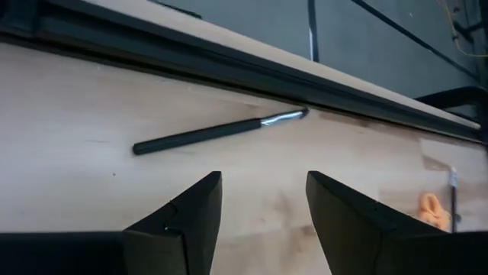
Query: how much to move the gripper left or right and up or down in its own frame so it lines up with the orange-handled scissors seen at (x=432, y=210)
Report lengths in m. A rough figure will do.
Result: Right by 0.22 m / down by 0.13 m
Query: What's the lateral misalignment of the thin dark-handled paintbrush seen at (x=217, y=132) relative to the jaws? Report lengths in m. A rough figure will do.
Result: Left by 0.03 m
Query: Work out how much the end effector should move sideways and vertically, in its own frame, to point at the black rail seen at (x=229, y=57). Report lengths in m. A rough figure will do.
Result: Left by 0.02 m / up by 0.05 m
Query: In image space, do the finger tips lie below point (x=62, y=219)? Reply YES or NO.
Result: NO
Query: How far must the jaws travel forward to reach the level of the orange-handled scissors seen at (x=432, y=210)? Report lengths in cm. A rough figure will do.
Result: 16 cm
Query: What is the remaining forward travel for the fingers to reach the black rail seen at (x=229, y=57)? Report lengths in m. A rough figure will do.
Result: 0.07 m
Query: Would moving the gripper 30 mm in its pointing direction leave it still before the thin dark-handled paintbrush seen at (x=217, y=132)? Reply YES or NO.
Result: YES
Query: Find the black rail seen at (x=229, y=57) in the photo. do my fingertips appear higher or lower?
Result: Lower
